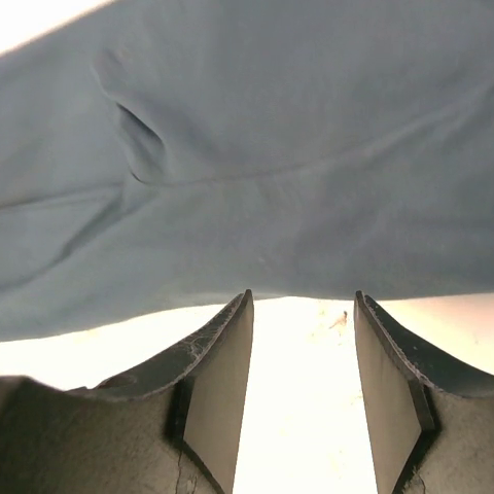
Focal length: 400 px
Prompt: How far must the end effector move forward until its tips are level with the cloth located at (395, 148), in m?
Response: 0.092

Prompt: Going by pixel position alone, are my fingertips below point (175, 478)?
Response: no

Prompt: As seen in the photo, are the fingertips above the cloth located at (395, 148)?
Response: no

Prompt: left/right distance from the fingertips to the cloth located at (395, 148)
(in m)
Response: 0.048 right

